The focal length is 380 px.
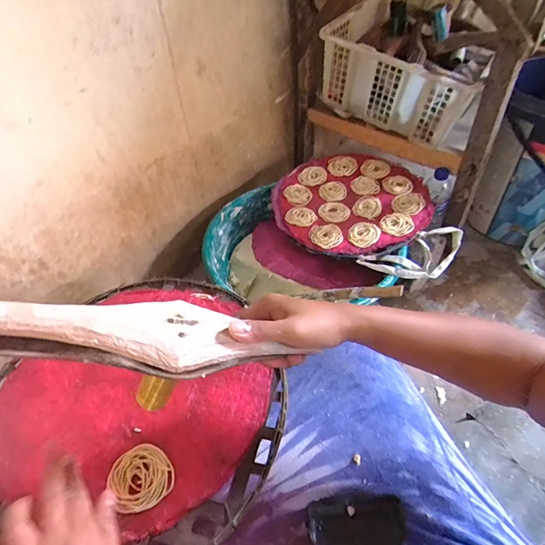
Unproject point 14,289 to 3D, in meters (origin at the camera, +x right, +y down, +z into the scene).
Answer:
(-0.472, 0.031, 0.694)

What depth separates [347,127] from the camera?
3.271ft

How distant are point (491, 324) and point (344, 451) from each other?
24.8cm

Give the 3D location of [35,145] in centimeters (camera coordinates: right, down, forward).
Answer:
(-38.2, -20.5, 61.2)

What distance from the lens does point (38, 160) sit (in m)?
0.624

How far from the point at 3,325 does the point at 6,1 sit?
0.499 meters

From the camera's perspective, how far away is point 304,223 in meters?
0.861

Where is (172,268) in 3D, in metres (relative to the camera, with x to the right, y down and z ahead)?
(-0.262, -0.011, 0.992)

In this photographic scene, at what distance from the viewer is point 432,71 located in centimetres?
74.4

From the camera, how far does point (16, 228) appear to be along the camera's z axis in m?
0.645

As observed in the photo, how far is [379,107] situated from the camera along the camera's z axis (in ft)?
2.879

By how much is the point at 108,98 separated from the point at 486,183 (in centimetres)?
86.2

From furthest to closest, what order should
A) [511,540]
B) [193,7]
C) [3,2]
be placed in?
[193,7] → [3,2] → [511,540]

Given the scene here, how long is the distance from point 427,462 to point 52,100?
767 mm

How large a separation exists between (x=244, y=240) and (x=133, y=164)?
12.92 inches

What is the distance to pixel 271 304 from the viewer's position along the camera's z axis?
385mm

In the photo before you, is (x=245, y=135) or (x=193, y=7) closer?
(x=193, y=7)

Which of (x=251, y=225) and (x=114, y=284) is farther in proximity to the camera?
(x=251, y=225)

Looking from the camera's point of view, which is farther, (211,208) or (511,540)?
(211,208)

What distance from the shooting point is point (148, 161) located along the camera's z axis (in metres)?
0.795

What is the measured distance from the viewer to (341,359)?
571mm

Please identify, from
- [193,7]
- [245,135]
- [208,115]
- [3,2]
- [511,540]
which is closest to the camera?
[511,540]

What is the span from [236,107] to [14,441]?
0.793 metres
